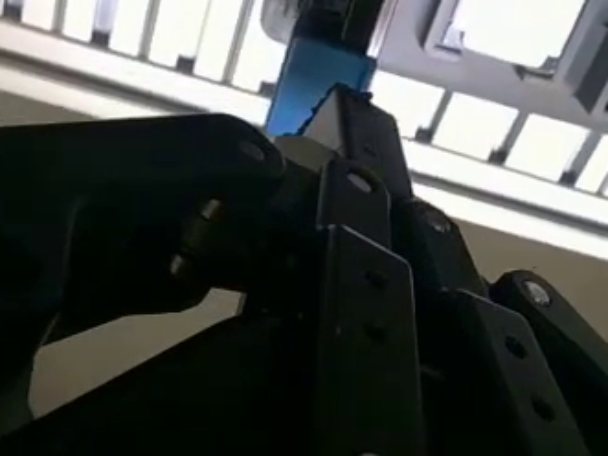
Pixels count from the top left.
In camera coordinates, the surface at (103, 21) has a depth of 328 mm.
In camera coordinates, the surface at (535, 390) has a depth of 85 mm.
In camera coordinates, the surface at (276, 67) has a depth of 337 mm.
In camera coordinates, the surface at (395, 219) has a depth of 121 mm.
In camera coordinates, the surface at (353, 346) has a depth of 78 mm.
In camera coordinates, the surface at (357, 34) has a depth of 166 mm.
